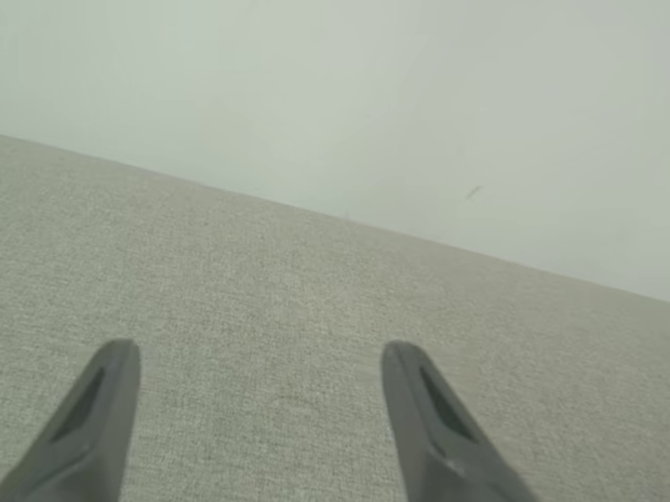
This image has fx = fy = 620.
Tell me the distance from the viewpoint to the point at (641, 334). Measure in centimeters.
43.1 cm.
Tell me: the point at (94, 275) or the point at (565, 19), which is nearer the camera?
The point at (94, 275).
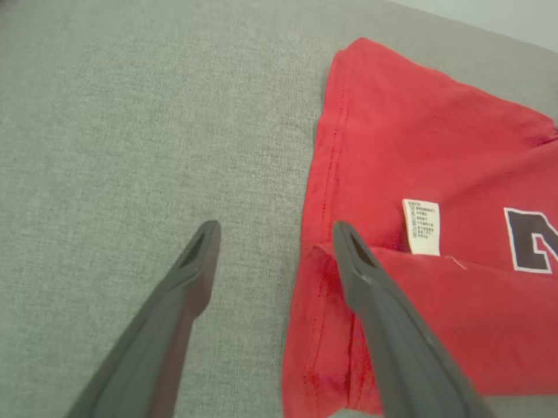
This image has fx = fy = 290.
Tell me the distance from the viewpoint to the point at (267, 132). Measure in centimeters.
18.2 cm.
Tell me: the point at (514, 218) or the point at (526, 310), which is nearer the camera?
The point at (526, 310).
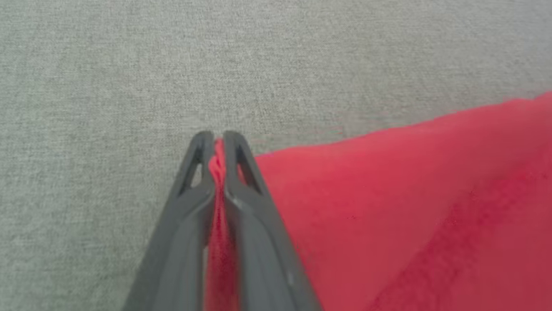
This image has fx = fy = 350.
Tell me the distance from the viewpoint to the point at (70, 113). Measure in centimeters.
13.6 cm.
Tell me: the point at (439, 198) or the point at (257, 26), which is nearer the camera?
The point at (439, 198).
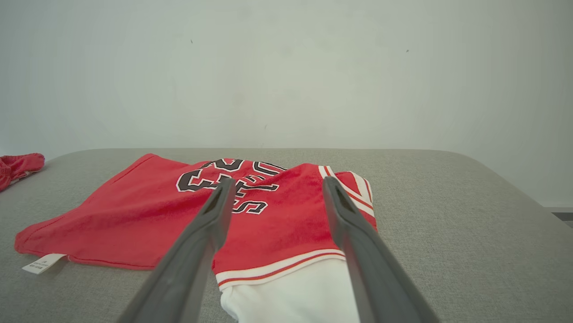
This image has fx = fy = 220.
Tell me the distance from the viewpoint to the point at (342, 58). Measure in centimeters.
58.1 cm.
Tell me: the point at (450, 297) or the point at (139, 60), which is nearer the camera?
The point at (450, 297).
